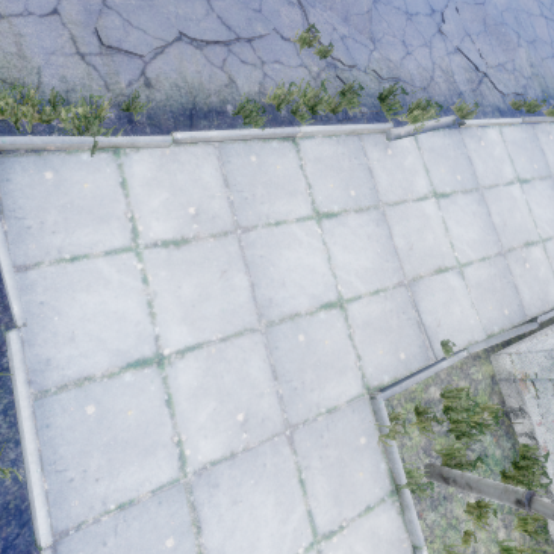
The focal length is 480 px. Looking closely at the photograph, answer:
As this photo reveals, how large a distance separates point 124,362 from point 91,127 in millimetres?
2067

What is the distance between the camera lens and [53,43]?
457cm

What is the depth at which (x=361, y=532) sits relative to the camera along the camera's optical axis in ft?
16.7

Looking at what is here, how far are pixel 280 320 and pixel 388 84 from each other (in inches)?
149

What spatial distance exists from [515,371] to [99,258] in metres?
4.97

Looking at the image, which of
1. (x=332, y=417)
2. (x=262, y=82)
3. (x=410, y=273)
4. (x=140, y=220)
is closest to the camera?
(x=140, y=220)

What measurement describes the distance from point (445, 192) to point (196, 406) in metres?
4.30

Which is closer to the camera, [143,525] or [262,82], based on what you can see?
[143,525]

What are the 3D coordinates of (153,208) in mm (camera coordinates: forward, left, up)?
(4731, 1162, 690)

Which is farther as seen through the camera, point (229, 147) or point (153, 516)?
point (229, 147)

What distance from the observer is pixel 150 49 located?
4905mm

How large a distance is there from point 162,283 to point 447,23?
6362mm

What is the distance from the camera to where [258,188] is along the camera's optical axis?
5.26 metres

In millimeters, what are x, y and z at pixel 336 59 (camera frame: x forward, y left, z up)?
(6027, -796, 2897)

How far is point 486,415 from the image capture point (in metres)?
6.09

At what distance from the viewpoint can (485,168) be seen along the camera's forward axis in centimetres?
704

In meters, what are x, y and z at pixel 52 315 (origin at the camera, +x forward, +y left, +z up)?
(4.24, 1.80, -0.27)

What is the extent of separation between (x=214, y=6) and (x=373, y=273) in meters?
3.68

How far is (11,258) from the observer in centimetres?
417

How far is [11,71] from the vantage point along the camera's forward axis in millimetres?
4376

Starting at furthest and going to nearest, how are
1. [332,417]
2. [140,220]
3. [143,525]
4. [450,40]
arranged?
[450,40] → [332,417] → [140,220] → [143,525]

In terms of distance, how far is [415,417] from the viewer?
18.4 feet

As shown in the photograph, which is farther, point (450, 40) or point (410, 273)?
point (450, 40)
